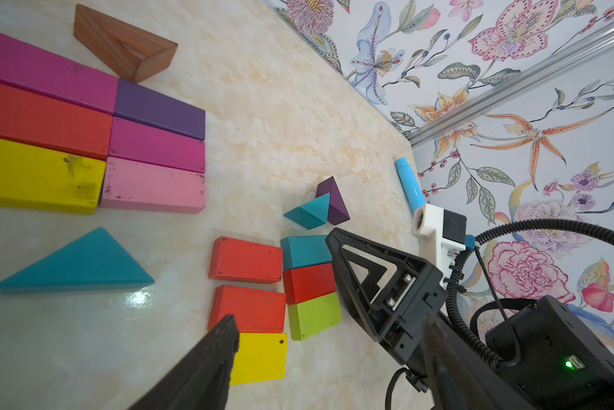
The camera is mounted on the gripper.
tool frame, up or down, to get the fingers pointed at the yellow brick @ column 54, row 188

up

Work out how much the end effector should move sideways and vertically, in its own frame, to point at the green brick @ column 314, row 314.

0.6 in left, then 4.5 in down

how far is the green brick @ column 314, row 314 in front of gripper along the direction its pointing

3.7 in

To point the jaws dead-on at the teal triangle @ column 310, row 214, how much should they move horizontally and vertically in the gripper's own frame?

0.9 in left, then 1.7 in down

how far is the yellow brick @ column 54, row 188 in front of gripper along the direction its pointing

2.2 in

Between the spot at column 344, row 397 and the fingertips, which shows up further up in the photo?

the fingertips

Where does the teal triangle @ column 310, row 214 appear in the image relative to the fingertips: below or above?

above

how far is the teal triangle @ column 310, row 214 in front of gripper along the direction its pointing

6.1 in

